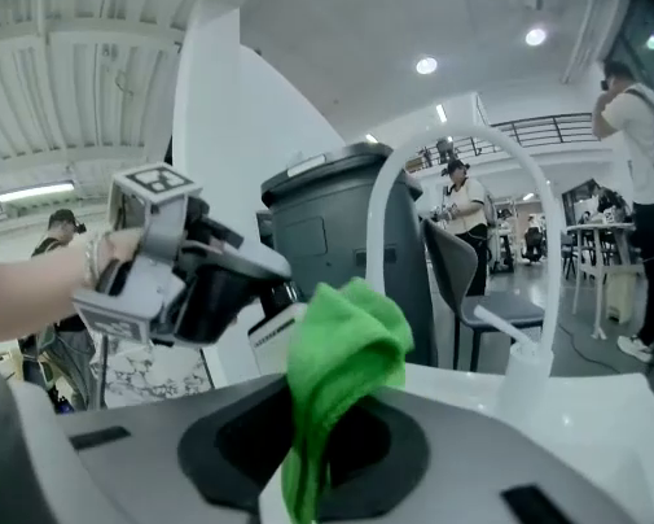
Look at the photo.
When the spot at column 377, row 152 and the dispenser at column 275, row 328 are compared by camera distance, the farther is the spot at column 377, row 152.
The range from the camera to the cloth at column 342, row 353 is 8 centimetres.
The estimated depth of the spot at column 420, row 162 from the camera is 477 centimetres.
